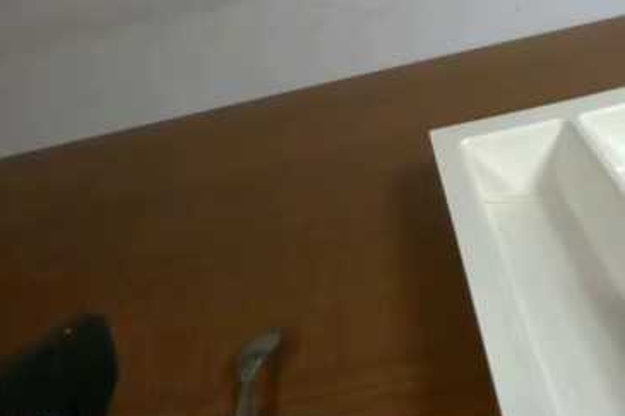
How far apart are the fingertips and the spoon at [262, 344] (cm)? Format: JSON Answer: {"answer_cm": 24.8}
